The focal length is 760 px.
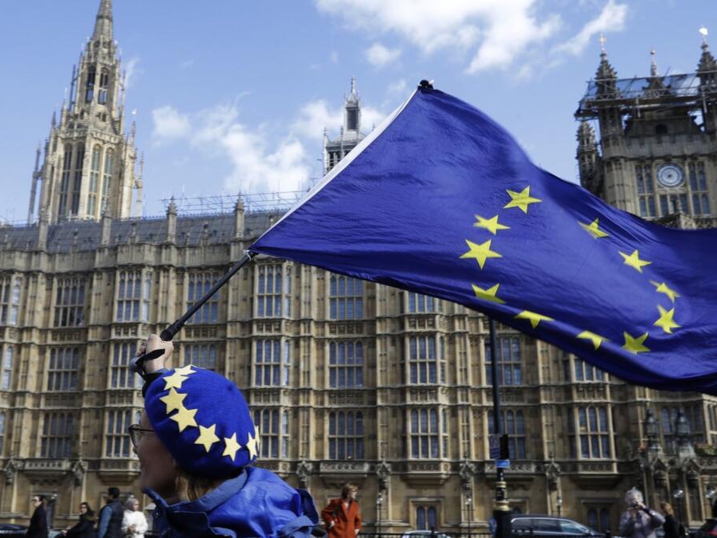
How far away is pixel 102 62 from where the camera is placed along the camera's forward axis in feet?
258

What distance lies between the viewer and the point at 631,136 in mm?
41082

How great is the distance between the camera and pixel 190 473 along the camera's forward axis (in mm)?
2601

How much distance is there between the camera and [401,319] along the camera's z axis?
40.1 metres

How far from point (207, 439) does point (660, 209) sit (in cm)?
4062

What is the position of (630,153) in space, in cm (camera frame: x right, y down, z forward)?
(1470, -624, 4056)

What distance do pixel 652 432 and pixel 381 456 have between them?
42.8 ft

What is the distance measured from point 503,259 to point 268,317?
35226mm

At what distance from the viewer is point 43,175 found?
261 feet

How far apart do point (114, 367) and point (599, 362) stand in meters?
39.5

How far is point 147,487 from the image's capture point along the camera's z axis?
262 centimetres

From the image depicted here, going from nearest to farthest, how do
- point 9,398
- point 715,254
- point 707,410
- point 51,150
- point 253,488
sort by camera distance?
point 253,488 → point 715,254 → point 707,410 → point 9,398 → point 51,150

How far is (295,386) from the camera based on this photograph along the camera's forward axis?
40.4m

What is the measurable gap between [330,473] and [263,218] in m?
16.2

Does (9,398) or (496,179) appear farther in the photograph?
(9,398)

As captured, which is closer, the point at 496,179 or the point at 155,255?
the point at 496,179

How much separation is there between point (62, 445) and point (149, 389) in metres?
43.3

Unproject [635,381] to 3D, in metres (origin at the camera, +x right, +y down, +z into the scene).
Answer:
(2.18, 0.89, 5.92)

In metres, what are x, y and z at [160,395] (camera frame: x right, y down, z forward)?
(-0.68, 0.43, 2.63)

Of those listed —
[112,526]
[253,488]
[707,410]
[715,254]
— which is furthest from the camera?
[707,410]

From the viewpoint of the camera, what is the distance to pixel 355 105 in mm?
59854

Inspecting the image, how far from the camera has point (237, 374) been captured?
135ft

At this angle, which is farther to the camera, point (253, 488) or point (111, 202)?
point (111, 202)
